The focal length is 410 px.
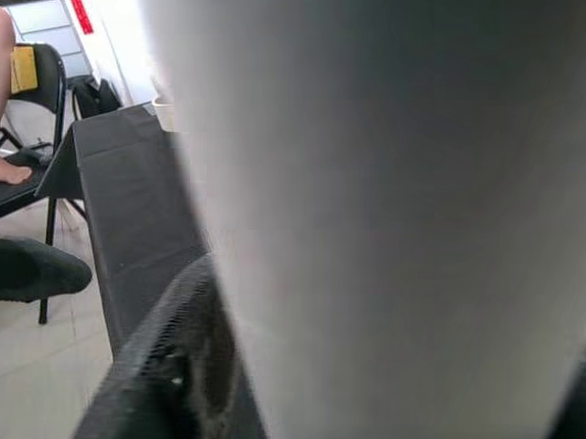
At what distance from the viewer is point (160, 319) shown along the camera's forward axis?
6.8cm

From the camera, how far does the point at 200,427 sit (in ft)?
0.211

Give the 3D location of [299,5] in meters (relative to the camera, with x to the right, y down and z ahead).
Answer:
(0.001, -0.021, 0.040)

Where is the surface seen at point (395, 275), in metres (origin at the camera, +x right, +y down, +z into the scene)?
(0.012, 0.007, 0.050)

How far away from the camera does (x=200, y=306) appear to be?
2.78 inches

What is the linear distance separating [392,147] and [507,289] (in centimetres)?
2.4

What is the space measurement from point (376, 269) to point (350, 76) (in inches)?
0.90

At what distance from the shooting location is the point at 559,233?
47mm

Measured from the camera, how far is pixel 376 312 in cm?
5.3

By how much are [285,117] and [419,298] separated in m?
0.028

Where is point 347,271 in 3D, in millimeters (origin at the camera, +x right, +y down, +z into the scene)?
(7, 6, 51)

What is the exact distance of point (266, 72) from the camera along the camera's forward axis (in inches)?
1.73

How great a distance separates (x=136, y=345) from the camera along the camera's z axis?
0.211 feet

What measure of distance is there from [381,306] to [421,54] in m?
0.030

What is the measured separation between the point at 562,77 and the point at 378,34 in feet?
0.061

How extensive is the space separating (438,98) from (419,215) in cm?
1.3

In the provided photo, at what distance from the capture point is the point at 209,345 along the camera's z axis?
0.221ft

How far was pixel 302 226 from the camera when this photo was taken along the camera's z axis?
5.0 centimetres
